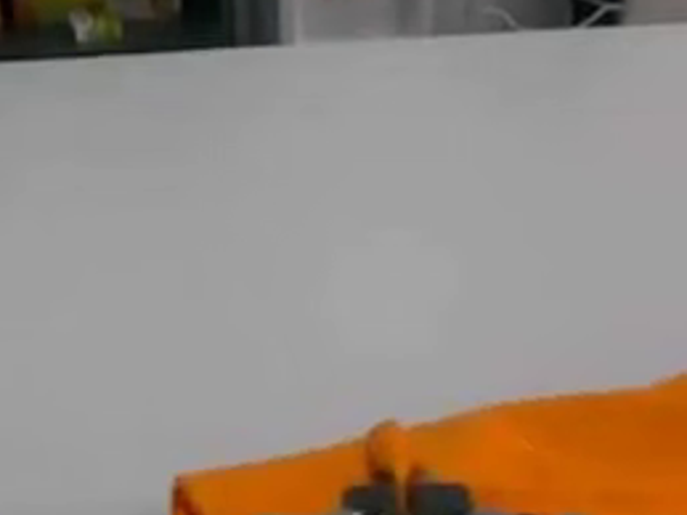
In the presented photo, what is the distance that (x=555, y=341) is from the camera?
35.0 centimetres

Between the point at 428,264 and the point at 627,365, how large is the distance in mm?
100

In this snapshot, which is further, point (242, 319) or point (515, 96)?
point (515, 96)

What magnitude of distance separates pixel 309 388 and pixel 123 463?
7.2cm

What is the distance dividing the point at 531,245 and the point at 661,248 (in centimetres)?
6.2

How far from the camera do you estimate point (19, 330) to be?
1.145 feet

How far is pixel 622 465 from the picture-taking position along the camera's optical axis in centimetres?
28.6

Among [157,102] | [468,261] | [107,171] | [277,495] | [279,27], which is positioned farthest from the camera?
[279,27]

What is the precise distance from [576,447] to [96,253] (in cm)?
22.8

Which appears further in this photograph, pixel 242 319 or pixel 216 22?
pixel 216 22

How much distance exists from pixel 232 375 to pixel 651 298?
0.183 m

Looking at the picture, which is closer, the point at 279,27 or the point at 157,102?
the point at 157,102

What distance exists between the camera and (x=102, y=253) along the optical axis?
0.397 metres

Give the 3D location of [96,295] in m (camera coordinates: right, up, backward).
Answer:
(-0.104, -0.017, -0.371)

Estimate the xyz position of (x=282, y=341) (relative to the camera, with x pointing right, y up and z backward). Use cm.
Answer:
(-2.4, -3.3, -34.7)

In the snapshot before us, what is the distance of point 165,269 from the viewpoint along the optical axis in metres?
0.387

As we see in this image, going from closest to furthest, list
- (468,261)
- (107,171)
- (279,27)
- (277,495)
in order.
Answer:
(277,495) → (468,261) → (107,171) → (279,27)

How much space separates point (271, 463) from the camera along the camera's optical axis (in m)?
0.273

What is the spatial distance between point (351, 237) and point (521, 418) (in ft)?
0.489

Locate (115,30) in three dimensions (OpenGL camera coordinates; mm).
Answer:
(-409, 405, -1590)

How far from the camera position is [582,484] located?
27.9cm

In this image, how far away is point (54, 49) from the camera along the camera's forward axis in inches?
60.96

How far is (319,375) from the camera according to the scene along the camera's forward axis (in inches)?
12.99
